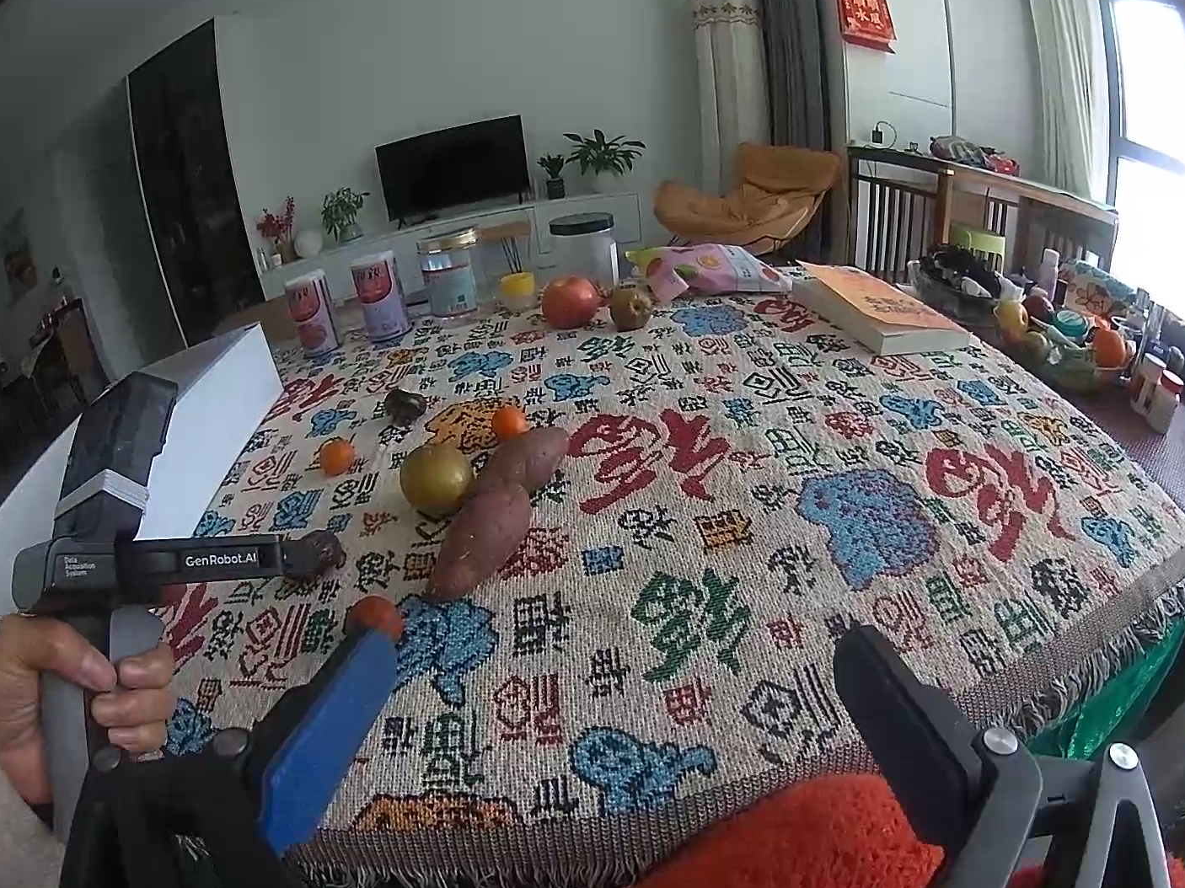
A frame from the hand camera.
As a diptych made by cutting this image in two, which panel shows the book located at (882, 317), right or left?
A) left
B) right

B)

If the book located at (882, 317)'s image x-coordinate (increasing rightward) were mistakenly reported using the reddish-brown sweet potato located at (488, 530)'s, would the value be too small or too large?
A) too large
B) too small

B)

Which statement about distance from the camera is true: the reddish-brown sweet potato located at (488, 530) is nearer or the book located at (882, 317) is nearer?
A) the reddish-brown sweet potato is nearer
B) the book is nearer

A)

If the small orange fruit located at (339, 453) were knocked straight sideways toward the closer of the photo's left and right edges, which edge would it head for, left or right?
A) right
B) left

B)

